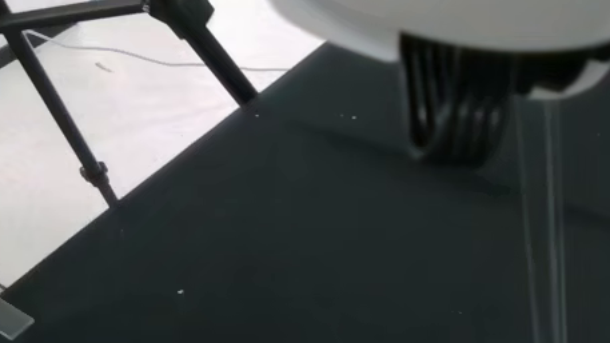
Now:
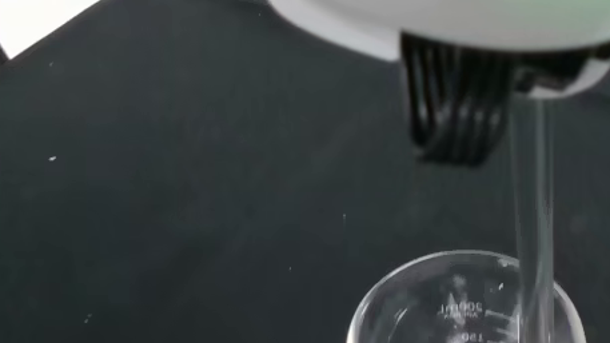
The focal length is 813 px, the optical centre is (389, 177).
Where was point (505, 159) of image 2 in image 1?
[602, 305]
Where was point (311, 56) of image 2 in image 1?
[410, 193]
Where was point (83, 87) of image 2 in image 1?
[202, 219]
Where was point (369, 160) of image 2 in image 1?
[473, 302]
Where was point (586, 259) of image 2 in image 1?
out of view
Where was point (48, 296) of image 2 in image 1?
out of view
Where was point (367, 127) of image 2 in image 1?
[469, 267]
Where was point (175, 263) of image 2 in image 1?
out of view
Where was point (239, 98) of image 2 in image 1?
[347, 233]
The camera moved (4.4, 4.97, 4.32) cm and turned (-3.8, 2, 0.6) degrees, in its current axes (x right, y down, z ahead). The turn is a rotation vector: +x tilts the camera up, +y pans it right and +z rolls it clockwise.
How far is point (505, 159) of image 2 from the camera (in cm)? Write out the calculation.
Match in image 1: (602, 305)
Lens distortion: small
With the camera's turn undone = (602, 305) rotated by (3.8, -2, -0.6) degrees = (571, 247)
Shift in y = 247 - 159 = 88 px
Pixels from centre = 247 - 177 = 70 px
Depth = (focal length * move down - pixels from centre * move ahead) / shift = (813 * 4.97 - 70 * 4.32) / 88 = (4040.61 - 302.4) / 88 = 3738.21 / 88 = 42.5 cm
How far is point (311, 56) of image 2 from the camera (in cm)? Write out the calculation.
Match in image 1: (410, 193)
Lens distortion: small
With the camera's turn undone = (410, 193) rotated by (3.8, -2, -0.6) degrees = (381, 139)
Shift in y = 139 - 56 = 83 px
Pixels from centre = 139 - 177 = -38 px
Depth = (focal length * move down - pixels from centre * move ahead) / shift = (813 * 4.97 - (-38) * 4.32) / 83 = (4040.61 - (-164.16)) / 83 = 4204.77 / 83 = 50.7 cm
